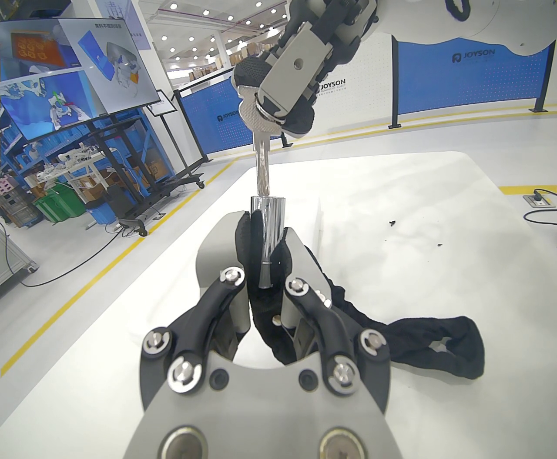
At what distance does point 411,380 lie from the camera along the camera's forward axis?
0.558 feet

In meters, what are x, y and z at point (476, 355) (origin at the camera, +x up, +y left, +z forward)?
(-0.100, -0.173, 0.156)

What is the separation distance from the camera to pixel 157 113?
252.8cm

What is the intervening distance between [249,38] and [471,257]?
5.50m

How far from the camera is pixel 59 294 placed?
60.96 inches

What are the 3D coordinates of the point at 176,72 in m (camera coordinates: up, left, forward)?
(2.795, 1.564, 3.446)

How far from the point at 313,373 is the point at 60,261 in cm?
298.2

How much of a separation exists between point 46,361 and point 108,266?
81.3 centimetres

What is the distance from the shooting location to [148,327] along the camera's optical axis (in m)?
0.28

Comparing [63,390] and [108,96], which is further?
[108,96]

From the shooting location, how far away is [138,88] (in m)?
2.07

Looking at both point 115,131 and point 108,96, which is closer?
point 108,96

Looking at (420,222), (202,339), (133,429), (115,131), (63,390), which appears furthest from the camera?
(115,131)

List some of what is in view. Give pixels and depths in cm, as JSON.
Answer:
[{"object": "key", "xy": [263, 169], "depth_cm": 13.0}, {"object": "table", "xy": [391, 195], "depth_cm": 39.9}, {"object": "lock cylinder", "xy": [273, 226], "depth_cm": 11.9}]

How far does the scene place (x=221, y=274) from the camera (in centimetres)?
9.9

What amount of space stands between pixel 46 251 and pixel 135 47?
262.7 cm

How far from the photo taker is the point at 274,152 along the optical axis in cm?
300.9

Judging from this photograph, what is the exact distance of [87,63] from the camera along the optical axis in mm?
1619
